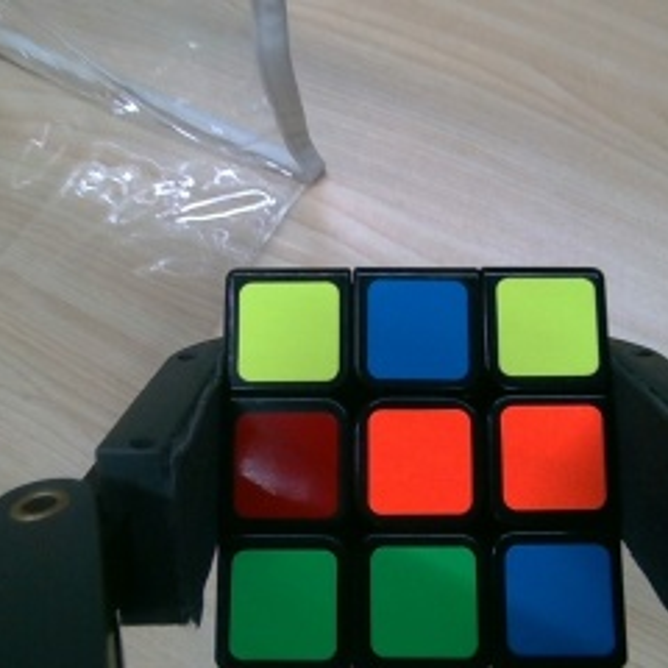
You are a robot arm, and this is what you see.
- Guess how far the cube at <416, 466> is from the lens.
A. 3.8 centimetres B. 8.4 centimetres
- B
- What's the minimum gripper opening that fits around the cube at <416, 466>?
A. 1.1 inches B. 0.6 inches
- B
